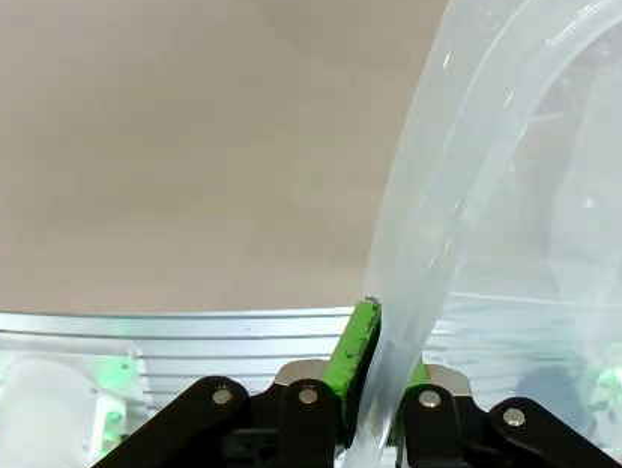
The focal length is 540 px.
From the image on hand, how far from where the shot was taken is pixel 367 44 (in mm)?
302

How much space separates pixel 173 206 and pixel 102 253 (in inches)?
2.56

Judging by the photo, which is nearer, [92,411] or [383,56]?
[383,56]

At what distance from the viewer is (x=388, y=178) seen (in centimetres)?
34.9

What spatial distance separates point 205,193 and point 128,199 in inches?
2.01

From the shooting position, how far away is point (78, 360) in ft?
1.953

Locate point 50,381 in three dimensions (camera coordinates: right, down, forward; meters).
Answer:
(-0.307, 0.175, 0.577)

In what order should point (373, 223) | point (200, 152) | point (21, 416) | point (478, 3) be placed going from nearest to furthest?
point (478, 3), point (200, 152), point (373, 223), point (21, 416)

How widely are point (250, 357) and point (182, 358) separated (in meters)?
0.079

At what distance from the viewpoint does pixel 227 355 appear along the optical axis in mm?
618

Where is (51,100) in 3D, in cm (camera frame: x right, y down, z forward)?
(-15.9, -7.9, 29.9)

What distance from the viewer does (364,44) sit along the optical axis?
30.1 centimetres

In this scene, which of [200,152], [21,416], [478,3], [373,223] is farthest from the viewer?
[21,416]

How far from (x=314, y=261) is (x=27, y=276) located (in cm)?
21.2

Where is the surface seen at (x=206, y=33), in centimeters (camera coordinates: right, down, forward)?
(-6.0, -11.2, 29.0)

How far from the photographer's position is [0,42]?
0.908 ft

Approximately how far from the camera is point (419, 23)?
0.297m

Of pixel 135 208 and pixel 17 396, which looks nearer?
pixel 135 208

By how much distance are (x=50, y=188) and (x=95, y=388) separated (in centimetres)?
35.5

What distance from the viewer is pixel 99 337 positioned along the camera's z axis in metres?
0.588

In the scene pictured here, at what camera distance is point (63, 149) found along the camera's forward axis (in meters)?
0.317

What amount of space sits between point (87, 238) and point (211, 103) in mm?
130

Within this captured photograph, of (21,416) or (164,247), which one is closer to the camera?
(164,247)
